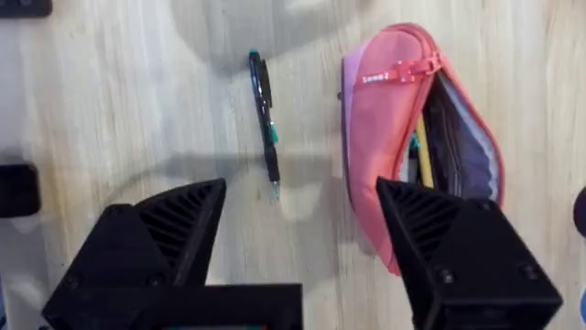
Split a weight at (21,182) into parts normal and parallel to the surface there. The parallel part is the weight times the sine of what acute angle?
5°.
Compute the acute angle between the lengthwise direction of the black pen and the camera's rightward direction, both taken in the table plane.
81°.
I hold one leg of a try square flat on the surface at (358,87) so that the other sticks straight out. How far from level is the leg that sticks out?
16°.
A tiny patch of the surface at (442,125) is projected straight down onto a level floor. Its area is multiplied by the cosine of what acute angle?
83°.
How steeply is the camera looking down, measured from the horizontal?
79°.
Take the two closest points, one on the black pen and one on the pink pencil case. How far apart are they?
6.5 centimetres.
